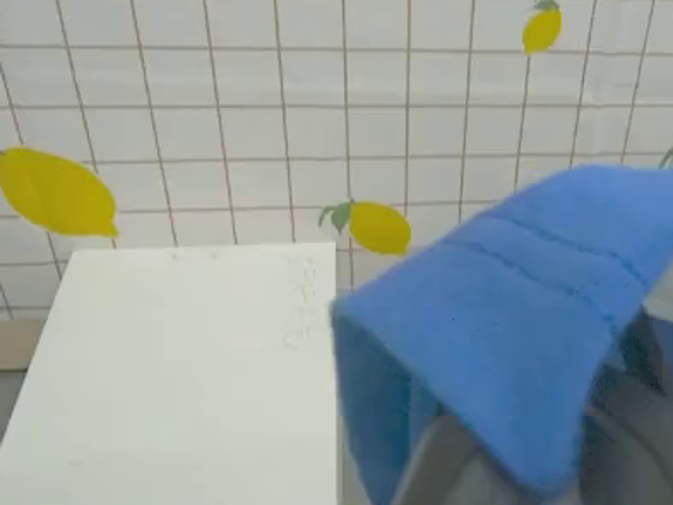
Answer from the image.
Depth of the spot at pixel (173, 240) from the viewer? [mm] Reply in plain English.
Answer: Depth: 773mm.
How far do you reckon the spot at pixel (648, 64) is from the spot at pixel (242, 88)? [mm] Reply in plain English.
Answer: It comes to 333mm.
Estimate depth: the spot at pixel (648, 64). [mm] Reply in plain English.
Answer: 661mm, roughly.
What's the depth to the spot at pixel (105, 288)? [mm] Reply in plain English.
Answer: The camera is 749mm from the spot at pixel (105, 288).
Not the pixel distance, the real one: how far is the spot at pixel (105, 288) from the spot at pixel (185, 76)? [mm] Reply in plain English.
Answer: That's roughly 197mm.
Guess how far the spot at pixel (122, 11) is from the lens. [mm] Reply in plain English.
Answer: About 637mm.
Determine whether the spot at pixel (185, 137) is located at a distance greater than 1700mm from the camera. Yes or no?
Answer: no
